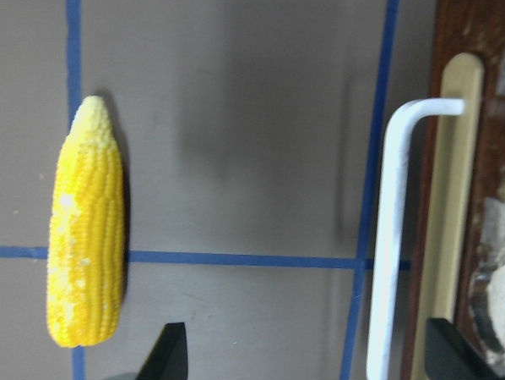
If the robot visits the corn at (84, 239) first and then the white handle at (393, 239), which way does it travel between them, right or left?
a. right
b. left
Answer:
a
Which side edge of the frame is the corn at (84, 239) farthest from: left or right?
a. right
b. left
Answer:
a
